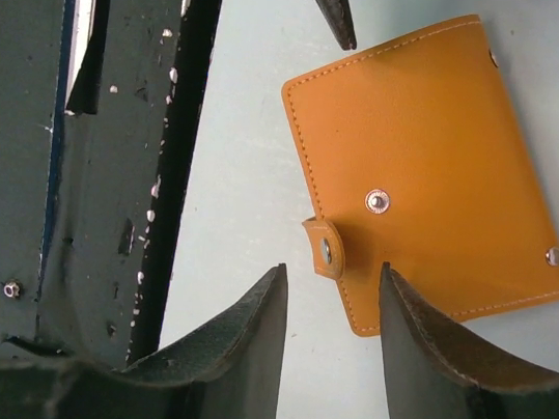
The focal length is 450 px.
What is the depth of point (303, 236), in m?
0.196
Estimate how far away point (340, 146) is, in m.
0.164
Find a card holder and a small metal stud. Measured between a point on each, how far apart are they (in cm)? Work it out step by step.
Card holder: pixel (425, 193), depth: about 15.9 cm
Small metal stud: pixel (376, 198), depth: about 16.3 cm
Offset across the image: about 1.7 cm
Depth offset = 16.3 - 15.9 = 0.4 cm
Distance = sqrt(offset across the image^2 + depth offset^2) = sqrt(1.7^2 + 0.4^2) = 1.7 cm
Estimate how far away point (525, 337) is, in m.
0.177
